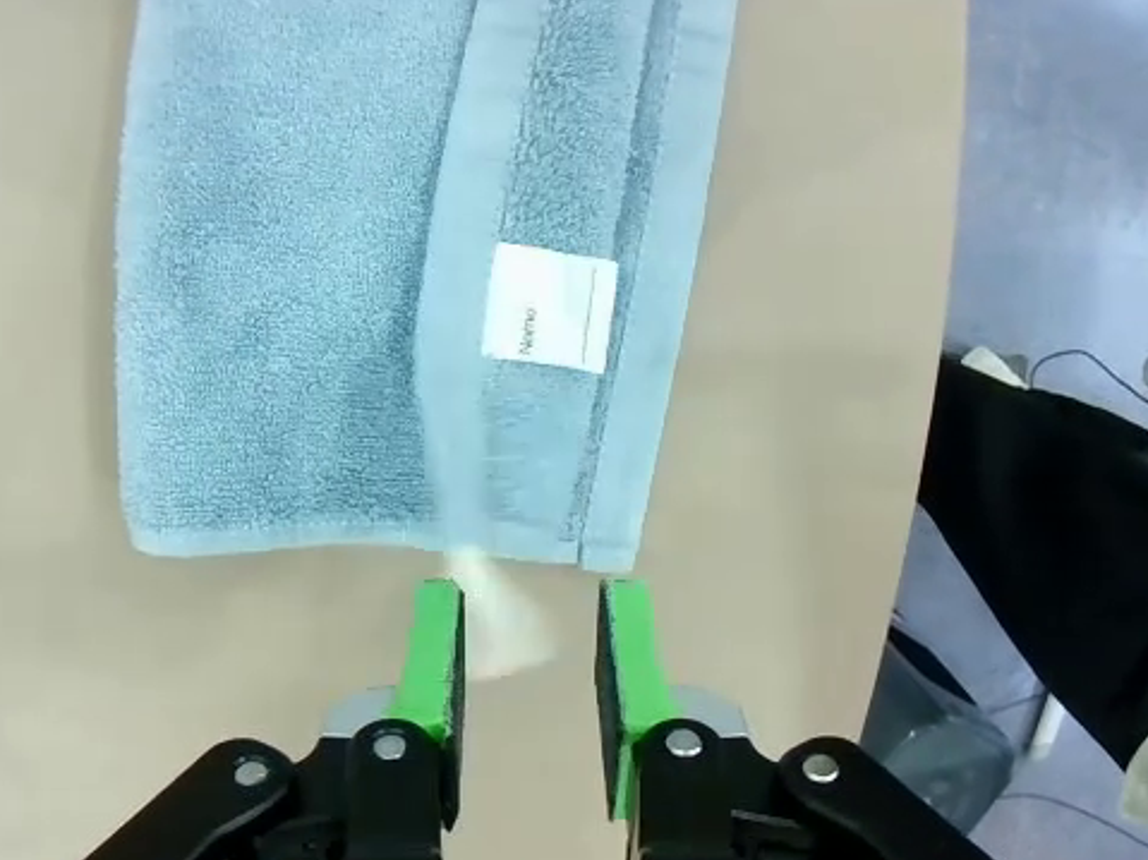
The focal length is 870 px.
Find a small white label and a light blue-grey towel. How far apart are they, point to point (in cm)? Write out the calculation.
Small white label: pixel (552, 300), depth: about 23.0 cm
Light blue-grey towel: pixel (430, 44), depth: about 21.5 cm
Difference across the image: about 7.4 cm
Depth difference = 23.0 - 21.5 = 1.5 cm
Distance = sqrt(difference across the image^2 + depth difference^2) = sqrt(7.4^2 + 1.5^2) = 7.6 cm
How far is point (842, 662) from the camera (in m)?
0.29
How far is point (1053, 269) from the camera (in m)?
1.27
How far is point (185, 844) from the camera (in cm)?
8.4
